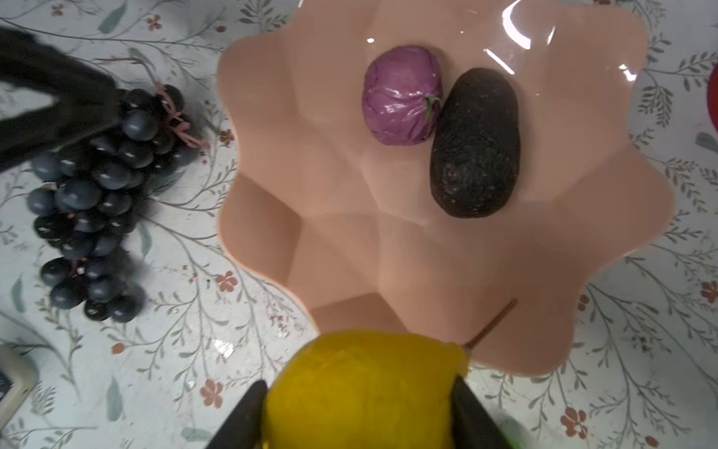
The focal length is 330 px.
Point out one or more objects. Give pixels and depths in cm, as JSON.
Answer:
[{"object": "lemon", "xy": [354, 429], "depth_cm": 7.3}, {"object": "avocado", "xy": [474, 144], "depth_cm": 18.4}, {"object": "fruit bowl", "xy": [415, 257], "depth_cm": 22.5}, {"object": "purple fruit", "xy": [402, 95], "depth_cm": 19.1}]

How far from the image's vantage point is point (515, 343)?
0.582 ft

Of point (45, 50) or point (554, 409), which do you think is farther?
point (554, 409)

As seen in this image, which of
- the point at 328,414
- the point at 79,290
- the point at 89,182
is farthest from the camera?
the point at 79,290

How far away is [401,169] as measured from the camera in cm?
24.1

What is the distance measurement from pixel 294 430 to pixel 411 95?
0.168 m

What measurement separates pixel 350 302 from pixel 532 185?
14.1 cm

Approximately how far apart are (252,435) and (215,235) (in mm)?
199

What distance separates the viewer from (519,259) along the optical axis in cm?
20.6

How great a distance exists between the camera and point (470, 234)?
226 millimetres

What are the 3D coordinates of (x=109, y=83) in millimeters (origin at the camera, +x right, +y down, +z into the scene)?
(-75, -40, 98)

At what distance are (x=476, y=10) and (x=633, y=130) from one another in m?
0.144

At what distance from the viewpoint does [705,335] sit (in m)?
0.225

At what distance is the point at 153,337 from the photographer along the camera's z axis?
247mm

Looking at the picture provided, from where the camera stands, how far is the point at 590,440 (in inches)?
8.81

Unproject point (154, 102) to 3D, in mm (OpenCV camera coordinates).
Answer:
(-135, -75, 215)

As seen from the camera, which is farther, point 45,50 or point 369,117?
point 369,117

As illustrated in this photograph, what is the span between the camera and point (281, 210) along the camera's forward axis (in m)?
0.211
